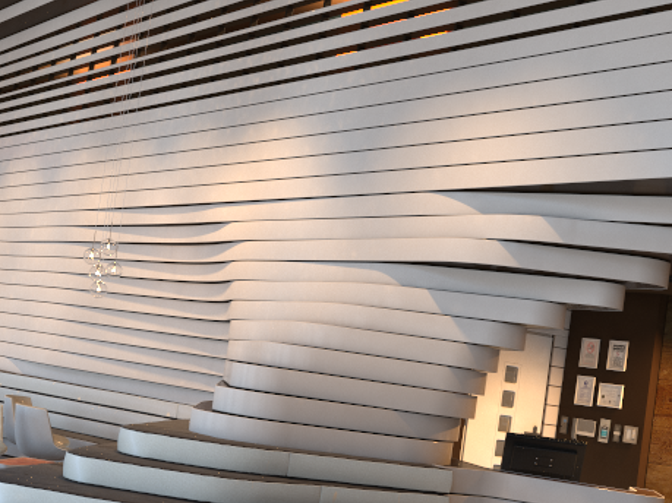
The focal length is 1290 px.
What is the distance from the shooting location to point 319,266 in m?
10.6

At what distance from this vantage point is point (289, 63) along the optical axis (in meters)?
11.7

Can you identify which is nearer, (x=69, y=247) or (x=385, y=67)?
(x=385, y=67)

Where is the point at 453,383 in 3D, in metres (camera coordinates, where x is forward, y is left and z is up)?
(9.31, -0.82, -0.94)

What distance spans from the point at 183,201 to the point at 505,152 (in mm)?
4388

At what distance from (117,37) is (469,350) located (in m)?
7.02

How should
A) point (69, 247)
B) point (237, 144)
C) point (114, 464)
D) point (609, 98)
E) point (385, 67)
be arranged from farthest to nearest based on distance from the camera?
point (69, 247), point (237, 144), point (385, 67), point (609, 98), point (114, 464)

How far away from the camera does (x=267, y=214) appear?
1139 cm

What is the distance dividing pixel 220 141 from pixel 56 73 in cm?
470

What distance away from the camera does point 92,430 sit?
14069mm

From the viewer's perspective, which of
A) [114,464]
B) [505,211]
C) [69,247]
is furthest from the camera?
[69,247]

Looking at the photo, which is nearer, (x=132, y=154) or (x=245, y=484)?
(x=245, y=484)

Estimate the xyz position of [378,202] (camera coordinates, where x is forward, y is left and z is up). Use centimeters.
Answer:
(1013, -32, 38)

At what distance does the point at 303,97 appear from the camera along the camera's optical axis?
1118cm

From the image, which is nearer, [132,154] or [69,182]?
[132,154]

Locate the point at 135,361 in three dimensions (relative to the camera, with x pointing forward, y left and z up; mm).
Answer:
(13773, 2161, -1193)

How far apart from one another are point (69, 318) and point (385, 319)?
6.04m

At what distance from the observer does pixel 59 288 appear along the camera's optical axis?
48.2ft

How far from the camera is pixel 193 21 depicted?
43.5ft

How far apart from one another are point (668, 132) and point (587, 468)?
15.3ft

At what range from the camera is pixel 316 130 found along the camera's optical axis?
10944mm

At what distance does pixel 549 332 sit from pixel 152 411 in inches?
169

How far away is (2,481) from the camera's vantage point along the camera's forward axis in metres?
7.43
